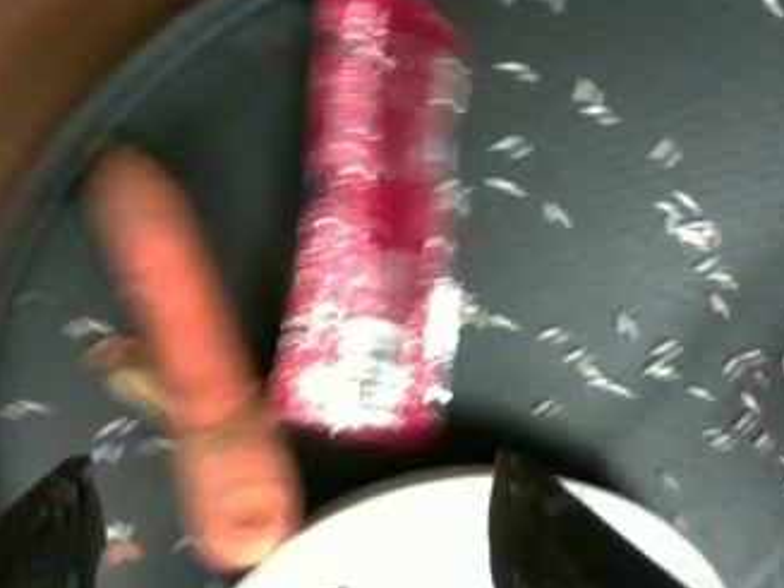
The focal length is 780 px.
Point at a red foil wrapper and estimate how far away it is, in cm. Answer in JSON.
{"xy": [370, 207], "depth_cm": 21.0}
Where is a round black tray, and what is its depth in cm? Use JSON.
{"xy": [732, 99], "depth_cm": 22.5}
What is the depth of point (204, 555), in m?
0.252
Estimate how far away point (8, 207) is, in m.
0.207
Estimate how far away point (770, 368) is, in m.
0.248
